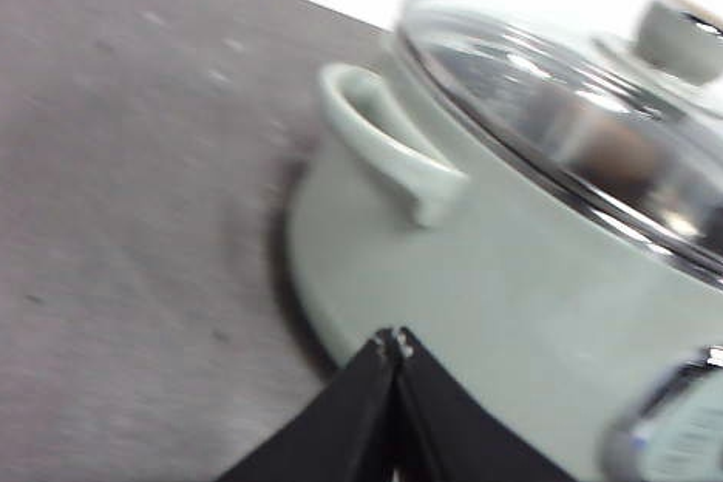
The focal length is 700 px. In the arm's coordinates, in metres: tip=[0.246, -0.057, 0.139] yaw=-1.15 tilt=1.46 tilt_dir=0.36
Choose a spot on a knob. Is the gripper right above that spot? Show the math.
Knob: at (682, 39)
Spot straight below the gripper: below the image
Offset right in the image ≈ 0.101 m
Offset up in the image ≈ 0.182 m
Image right, in the arm's axes = (cos(yaw), sin(yaw)) = (cos(-1.15), sin(-1.15)) = (0.408, -0.913)
Image up, in the arm's axes = (-sin(yaw), cos(yaw)) = (0.913, 0.408)
Move = offset right · image right + offset up · image up = 0.101 · (0.408, -0.913) + 0.182 · (0.913, 0.408) = (0.207, -0.018) m
New position = tip + move = (0.246, -0.057) + (0.207, -0.018) = (0.453, -0.075) m
Distance to move = √(0.207² + (-0.018)²) = 0.208 m
Lined up (within 0.02 m)? 0.208 ≥ 0.02, so no
